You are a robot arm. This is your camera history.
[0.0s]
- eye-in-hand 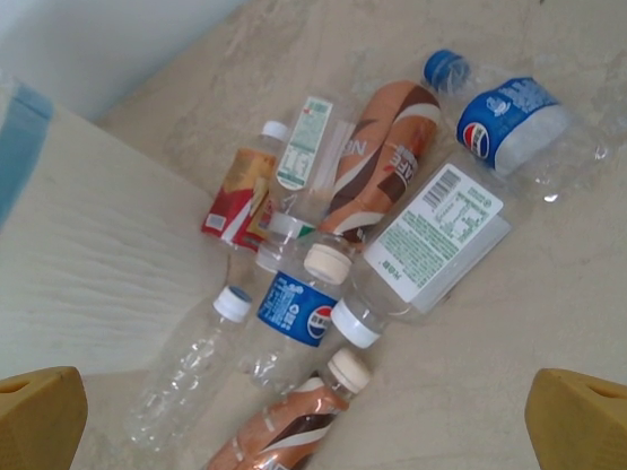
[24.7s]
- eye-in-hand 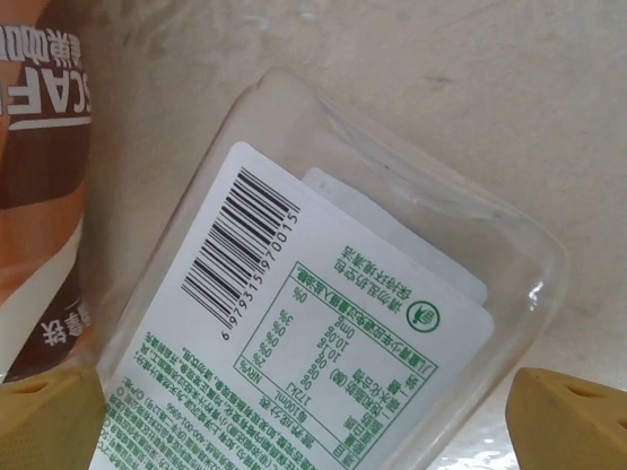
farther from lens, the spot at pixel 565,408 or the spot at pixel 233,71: The spot at pixel 233,71
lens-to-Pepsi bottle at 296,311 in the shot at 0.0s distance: 13.4 inches
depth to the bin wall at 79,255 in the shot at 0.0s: 12.3 inches
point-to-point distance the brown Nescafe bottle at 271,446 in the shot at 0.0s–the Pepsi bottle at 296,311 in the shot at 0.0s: 3.9 inches
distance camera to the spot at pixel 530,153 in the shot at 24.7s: 4.0 inches
